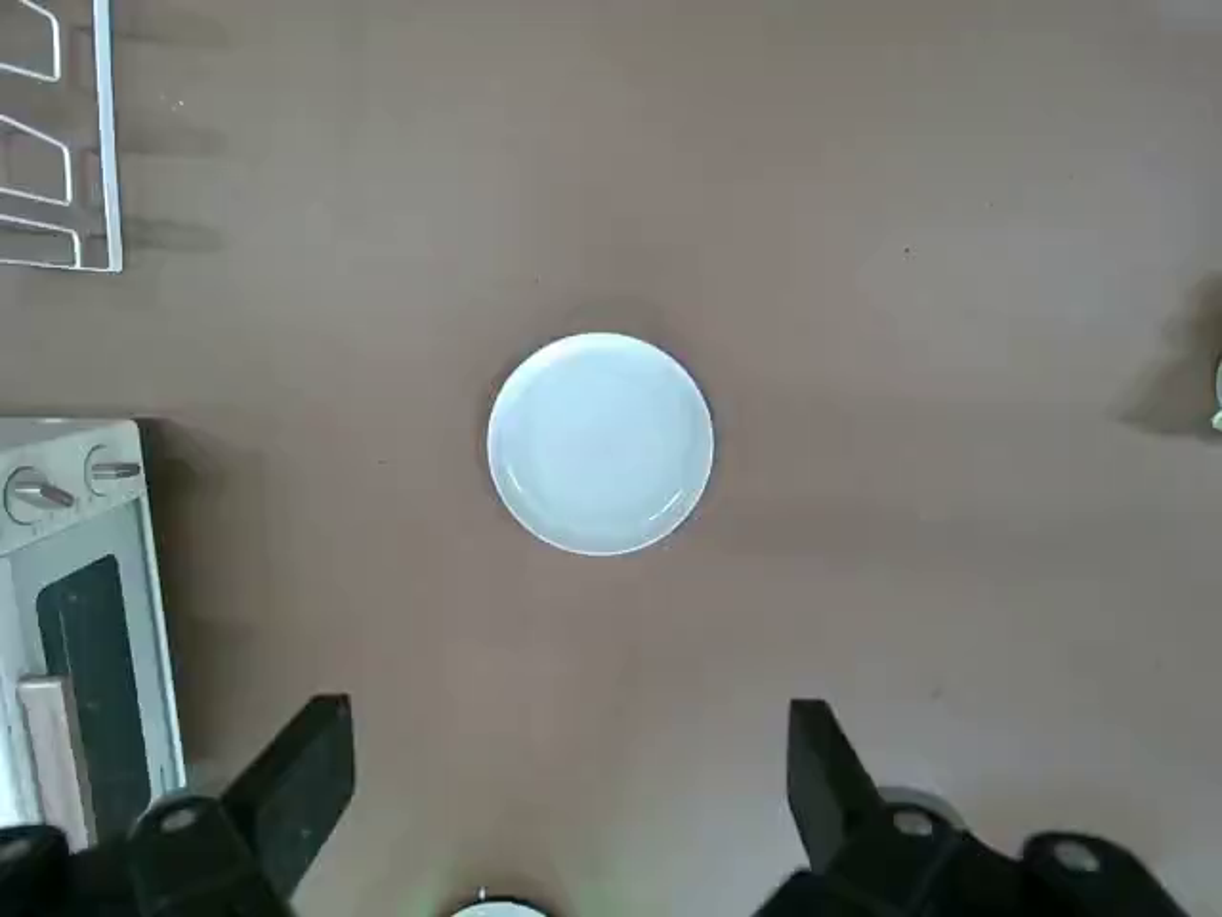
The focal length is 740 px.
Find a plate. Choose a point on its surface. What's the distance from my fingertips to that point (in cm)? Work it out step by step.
Where the fingertips would meet: at (575, 709), depth ~ 15.6 cm
Plate: at (600, 425), depth ~ 61.6 cm
Ahead = object depth - fingertip depth = 61.6 - 15.6 = 46.0 cm
Right of the fingertips ~ -0.3 cm
Down from the fingertips ~ -8.7 cm
Total distance = sqrt(ahead**2 + right**2 + down**2) = sqrt(46.0**2 + (-0.3)**2 + (-8.7)**2) = 46.8 cm
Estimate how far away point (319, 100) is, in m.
0.569
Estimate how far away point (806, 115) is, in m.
0.575
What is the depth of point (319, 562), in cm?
65.0
